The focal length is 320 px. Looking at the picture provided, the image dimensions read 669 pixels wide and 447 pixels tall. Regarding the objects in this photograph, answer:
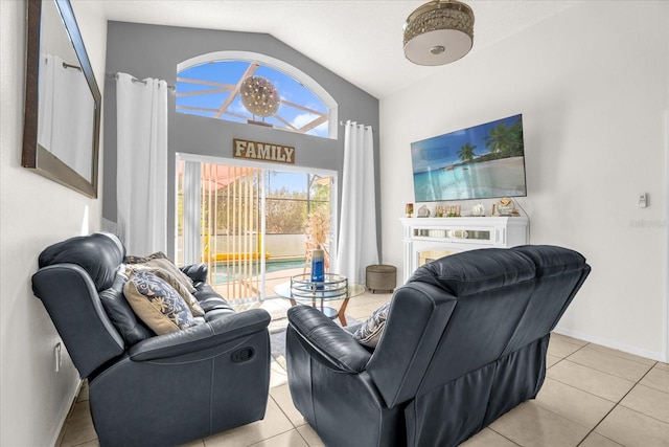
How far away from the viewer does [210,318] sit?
2090mm

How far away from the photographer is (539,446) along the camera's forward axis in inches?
62.9

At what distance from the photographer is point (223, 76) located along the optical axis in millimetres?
4305

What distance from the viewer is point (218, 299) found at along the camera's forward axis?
2541 millimetres

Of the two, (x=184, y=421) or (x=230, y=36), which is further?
(x=230, y=36)

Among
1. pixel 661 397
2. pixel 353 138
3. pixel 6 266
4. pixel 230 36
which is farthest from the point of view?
pixel 353 138

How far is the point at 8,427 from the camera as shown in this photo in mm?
1088

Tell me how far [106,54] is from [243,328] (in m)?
3.53

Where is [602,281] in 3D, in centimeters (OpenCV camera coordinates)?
(242, 52, 292)

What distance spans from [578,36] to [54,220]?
4.34 meters

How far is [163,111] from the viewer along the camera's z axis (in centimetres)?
352

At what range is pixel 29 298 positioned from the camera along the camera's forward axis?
1291 mm

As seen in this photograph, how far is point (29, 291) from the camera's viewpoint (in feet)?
4.22

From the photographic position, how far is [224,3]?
3439 mm

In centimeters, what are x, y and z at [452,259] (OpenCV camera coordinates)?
(42, 13, 114)

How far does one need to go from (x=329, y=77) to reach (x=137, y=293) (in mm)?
4299

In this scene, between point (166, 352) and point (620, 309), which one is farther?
point (620, 309)

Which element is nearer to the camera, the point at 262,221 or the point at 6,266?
the point at 6,266

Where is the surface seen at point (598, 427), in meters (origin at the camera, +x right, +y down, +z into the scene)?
(1.43, 1.10, 1.75)

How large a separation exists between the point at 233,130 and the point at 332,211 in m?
1.83

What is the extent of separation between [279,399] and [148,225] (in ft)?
7.86

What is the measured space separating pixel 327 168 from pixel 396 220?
1.34 m

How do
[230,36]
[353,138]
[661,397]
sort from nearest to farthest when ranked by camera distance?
[661,397] → [230,36] → [353,138]
